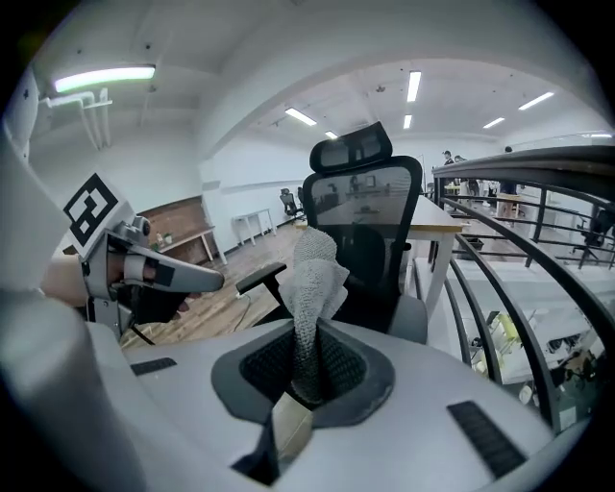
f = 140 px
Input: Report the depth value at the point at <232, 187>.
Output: Approximately 306.0 centimetres.
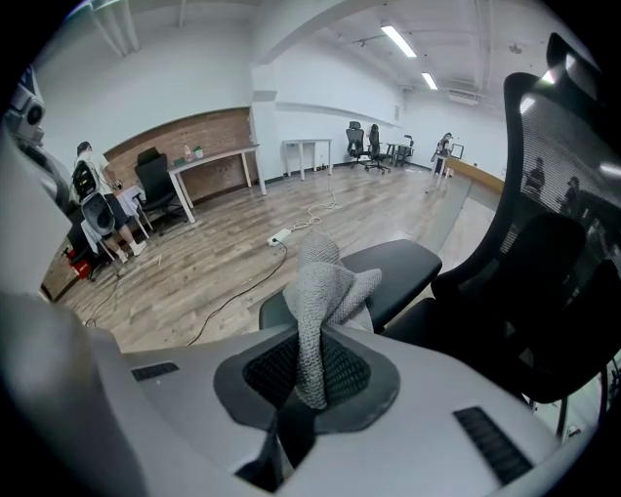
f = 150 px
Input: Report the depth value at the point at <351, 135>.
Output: Approximately 297.5 centimetres.
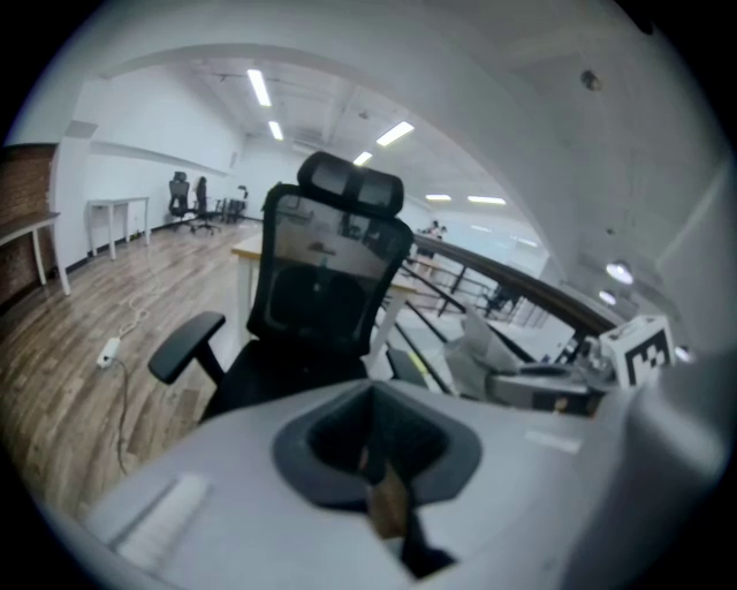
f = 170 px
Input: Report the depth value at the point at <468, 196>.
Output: Approximately 440.4 centimetres.
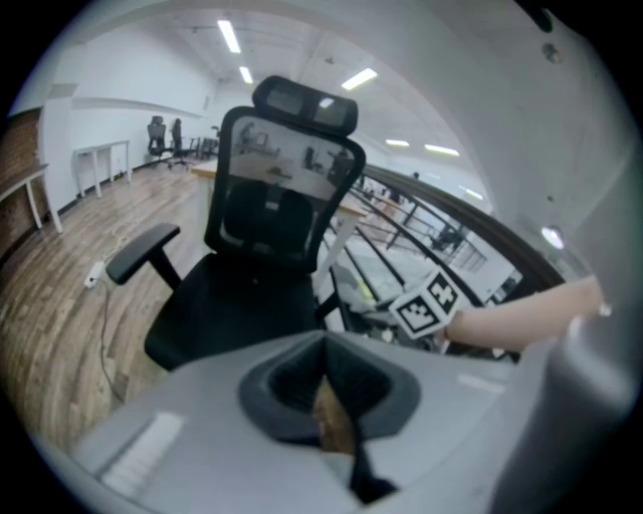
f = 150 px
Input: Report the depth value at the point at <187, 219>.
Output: Approximately 126.8 centimetres.
